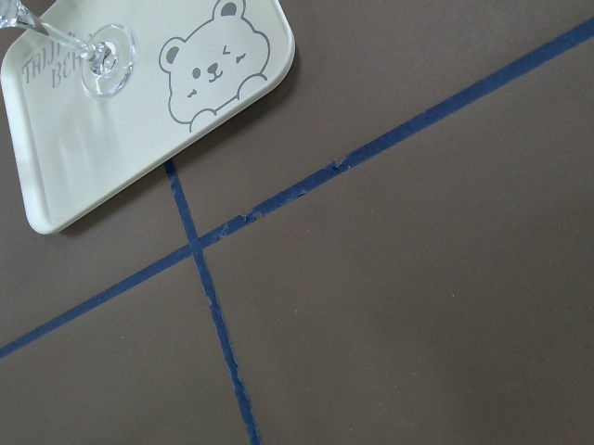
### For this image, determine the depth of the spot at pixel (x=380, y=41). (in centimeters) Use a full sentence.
The spot at pixel (x=380, y=41) appears at a camera distance of 29.0 cm.

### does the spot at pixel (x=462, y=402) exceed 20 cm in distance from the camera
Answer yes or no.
Yes.

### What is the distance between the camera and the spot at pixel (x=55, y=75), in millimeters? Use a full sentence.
Along the camera's viewing axis, the spot at pixel (x=55, y=75) is 440 mm out.

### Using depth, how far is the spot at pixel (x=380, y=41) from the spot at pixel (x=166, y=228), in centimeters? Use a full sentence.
Measured point to point, the spot at pixel (x=380, y=41) and the spot at pixel (x=166, y=228) are 21.9 cm apart.

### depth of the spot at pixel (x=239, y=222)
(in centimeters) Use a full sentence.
The depth of the spot at pixel (x=239, y=222) is 32.5 cm.

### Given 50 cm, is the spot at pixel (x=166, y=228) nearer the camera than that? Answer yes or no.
Yes.

